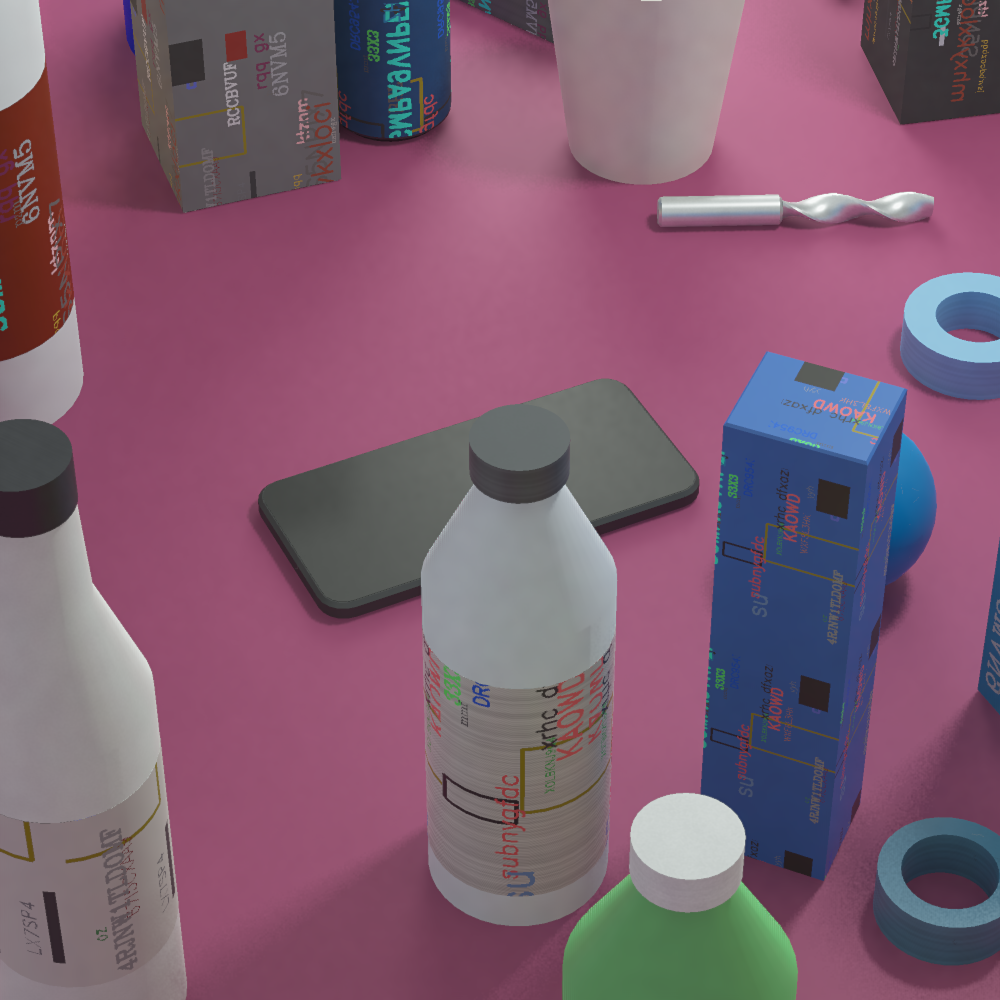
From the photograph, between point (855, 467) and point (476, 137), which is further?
point (476, 137)

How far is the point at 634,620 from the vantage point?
1.119m

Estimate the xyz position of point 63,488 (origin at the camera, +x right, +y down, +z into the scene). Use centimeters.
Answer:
(-11.8, -0.3, 83.6)

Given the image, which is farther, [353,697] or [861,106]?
[861,106]

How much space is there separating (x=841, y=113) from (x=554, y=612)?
0.493m

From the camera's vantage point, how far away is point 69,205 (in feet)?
4.281

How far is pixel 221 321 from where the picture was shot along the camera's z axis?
124.7 centimetres

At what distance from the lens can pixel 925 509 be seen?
109.6 cm

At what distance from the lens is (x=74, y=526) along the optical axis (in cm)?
85.0

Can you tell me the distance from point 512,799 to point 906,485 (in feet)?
0.683

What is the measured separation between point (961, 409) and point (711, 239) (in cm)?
14.3

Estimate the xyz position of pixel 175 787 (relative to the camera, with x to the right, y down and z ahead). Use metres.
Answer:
(-0.111, 0.099, 1.059)

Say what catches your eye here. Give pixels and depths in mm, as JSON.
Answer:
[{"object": "phone", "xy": [418, 483], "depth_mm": 1162}]

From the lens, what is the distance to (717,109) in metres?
1.308

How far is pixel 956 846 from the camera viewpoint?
40.17 inches

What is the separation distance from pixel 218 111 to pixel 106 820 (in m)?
0.451

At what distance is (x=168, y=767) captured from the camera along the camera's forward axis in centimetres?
106.6
